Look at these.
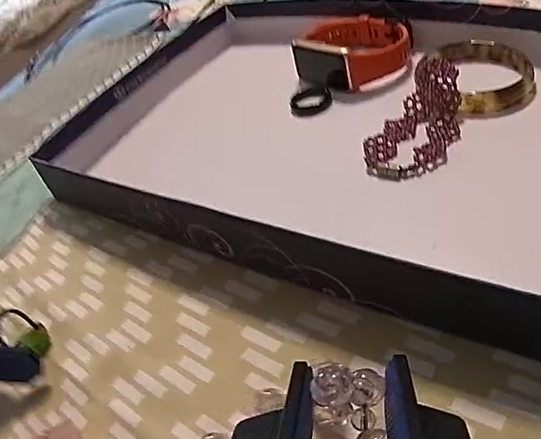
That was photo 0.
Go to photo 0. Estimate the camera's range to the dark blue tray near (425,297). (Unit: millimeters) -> roughly 139 millimeters
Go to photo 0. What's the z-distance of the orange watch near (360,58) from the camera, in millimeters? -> roughly 250 millimeters
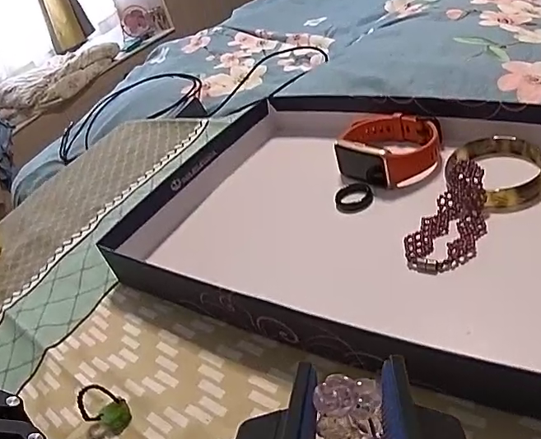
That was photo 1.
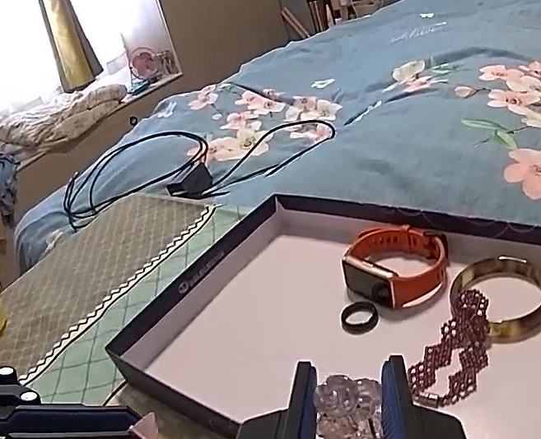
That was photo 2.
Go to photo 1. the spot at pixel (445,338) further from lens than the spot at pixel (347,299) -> no
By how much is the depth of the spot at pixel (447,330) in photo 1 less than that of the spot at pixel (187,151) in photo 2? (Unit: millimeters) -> 722 millimeters
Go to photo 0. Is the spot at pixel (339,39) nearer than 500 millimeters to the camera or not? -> yes
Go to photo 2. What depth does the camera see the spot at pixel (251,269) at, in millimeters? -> roughly 382 millimeters
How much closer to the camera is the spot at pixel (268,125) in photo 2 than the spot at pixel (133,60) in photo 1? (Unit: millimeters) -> 1380 millimeters
